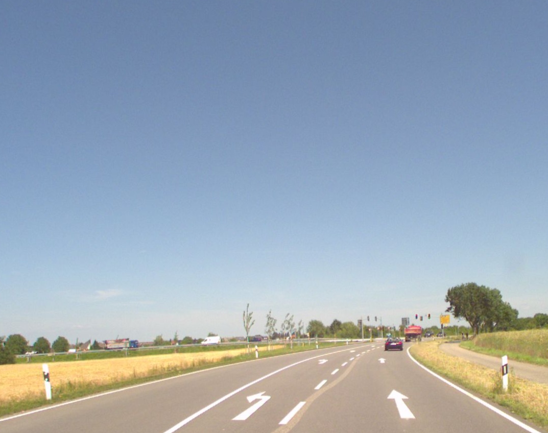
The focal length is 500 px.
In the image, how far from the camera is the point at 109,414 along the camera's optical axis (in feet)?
32.2

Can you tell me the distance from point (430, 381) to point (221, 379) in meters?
7.58

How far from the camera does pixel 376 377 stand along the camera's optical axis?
54.9 feet

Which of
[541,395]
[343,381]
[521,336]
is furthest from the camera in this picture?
[521,336]

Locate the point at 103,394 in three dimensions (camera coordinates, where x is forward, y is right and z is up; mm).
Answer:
(13914, -4882, -5011)

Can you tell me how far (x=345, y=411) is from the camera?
907cm

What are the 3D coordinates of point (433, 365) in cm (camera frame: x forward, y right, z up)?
(2136, 732, -660)

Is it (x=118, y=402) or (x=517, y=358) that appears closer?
(x=118, y=402)

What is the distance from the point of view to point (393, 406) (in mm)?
9601

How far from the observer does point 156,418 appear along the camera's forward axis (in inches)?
354

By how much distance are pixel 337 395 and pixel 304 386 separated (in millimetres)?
2468

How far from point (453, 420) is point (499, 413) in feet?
4.10

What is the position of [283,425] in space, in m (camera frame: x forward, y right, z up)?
(7.86, 0.15, -3.44)

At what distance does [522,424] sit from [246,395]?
7133mm

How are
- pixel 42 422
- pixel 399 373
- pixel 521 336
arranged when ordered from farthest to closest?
pixel 521 336
pixel 399 373
pixel 42 422

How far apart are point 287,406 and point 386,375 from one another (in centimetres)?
851

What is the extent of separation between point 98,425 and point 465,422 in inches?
255

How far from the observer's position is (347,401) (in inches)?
415

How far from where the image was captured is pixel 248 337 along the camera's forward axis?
60.1 meters

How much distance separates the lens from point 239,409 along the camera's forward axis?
32.5 ft

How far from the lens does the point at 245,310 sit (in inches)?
2407

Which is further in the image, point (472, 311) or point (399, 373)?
point (472, 311)

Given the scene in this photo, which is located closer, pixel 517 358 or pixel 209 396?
pixel 209 396
